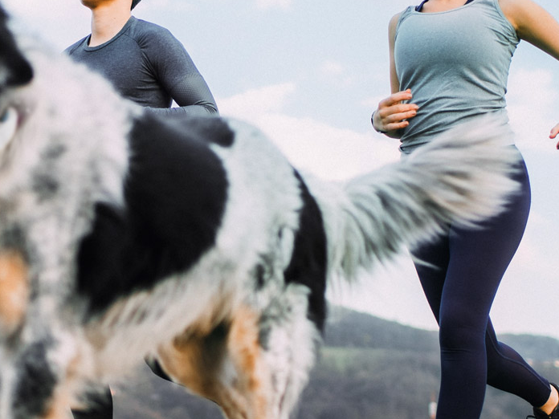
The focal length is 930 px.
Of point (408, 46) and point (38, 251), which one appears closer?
point (38, 251)

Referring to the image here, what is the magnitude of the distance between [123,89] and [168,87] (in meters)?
0.27

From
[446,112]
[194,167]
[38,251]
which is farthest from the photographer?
[446,112]

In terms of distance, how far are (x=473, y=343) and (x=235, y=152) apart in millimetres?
1845

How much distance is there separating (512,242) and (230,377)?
198cm

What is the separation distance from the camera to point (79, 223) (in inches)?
126

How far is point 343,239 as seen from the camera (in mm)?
4685

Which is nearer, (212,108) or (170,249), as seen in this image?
(170,249)

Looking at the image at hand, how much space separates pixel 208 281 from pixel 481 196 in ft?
6.15

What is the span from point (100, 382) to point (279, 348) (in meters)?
0.82

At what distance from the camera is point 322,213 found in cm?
455

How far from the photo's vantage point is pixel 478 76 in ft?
18.0

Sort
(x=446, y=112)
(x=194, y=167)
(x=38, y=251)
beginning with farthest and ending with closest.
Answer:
(x=446, y=112) > (x=194, y=167) > (x=38, y=251)

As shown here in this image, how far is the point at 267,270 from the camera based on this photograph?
4091 mm

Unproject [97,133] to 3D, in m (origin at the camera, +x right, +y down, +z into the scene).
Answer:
(-0.66, -0.28, 3.35)

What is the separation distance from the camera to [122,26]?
5.85m

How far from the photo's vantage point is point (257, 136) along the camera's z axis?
4.45 meters

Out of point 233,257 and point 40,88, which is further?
point 233,257

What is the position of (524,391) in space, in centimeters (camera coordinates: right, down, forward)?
(137, 104, 591)

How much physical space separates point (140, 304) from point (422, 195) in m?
2.04

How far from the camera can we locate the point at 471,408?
17.3 ft

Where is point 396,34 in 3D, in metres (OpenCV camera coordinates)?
(0.70, -1.08, 5.96)

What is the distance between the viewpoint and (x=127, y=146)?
11.3 feet
